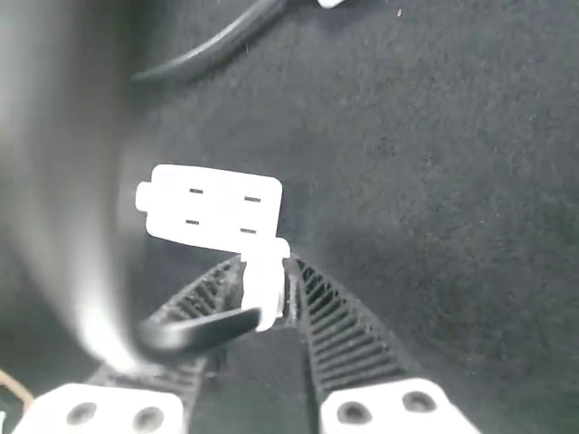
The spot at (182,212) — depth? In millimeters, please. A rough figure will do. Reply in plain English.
Measured from the camera, the spot at (182,212) is 166mm away.
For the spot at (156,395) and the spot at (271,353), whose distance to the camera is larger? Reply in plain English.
Of the pair the spot at (156,395) and the spot at (271,353), the one farther out is the spot at (271,353).
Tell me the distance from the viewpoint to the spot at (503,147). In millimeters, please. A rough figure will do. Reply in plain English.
The distance between the lens and the spot at (503,147) is 164mm.
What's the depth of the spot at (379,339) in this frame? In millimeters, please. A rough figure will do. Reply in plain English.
Seen from the camera, the spot at (379,339) lies at a depth of 92mm.
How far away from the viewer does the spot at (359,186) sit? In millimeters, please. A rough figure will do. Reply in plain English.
The spot at (359,186) has a depth from the camera of 168mm.
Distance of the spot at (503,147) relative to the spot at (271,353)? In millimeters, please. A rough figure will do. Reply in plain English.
The estimated distance from the spot at (503,147) to the spot at (271,353) is 127mm.
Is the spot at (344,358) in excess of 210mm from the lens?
no
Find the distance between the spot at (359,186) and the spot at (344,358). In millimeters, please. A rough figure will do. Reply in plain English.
Going straight from the spot at (359,186) to the spot at (344,358) covers 92mm.
